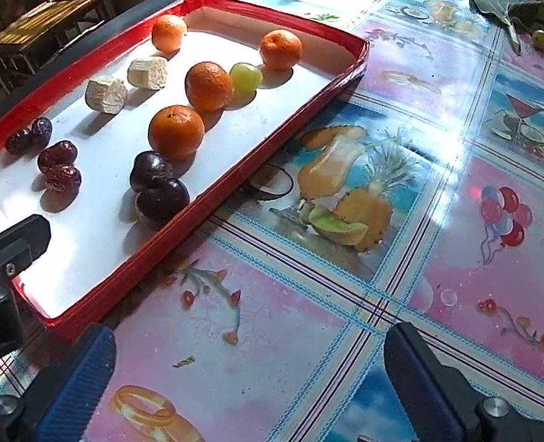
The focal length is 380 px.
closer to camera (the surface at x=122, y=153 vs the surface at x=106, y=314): The surface at x=106, y=314.
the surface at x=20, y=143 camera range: 263 mm.
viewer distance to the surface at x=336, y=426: 156 mm.
